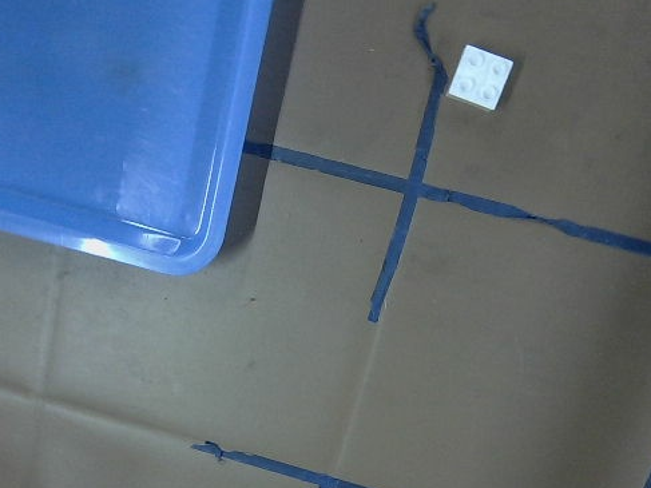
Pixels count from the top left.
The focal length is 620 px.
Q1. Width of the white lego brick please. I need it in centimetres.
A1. ~3 centimeters

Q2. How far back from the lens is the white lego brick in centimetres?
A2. ~40 centimeters

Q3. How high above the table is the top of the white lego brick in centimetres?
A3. ~2 centimeters

